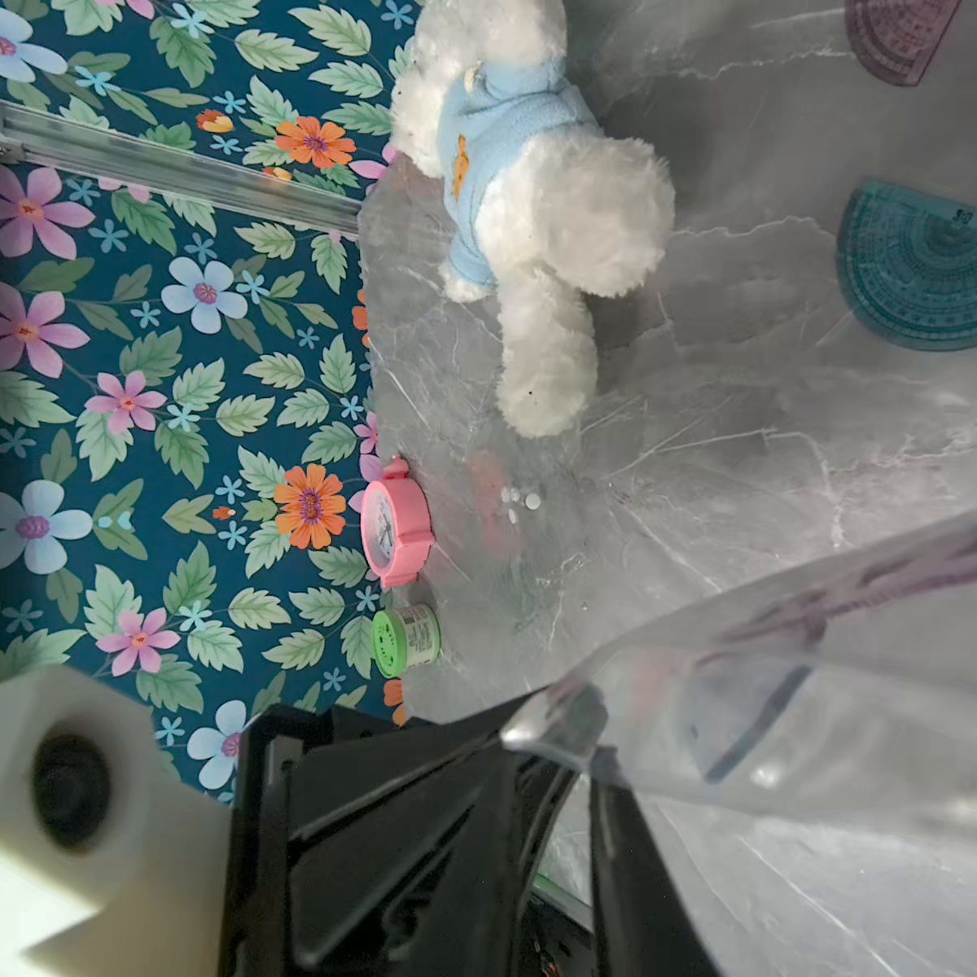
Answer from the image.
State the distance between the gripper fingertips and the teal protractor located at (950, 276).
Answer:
Looks like 26.5 centimetres.
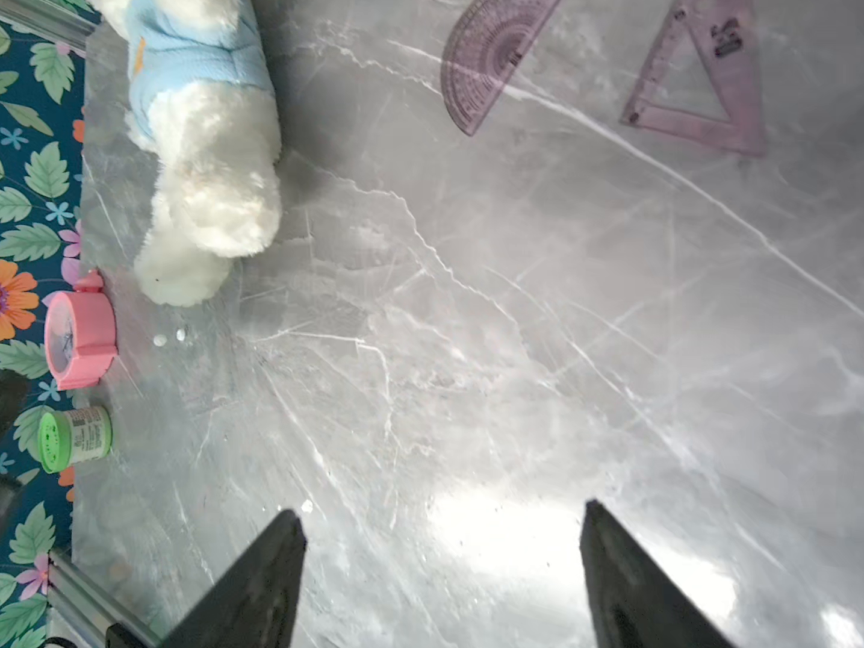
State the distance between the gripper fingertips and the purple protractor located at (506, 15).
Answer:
Looks like 27.3 centimetres.
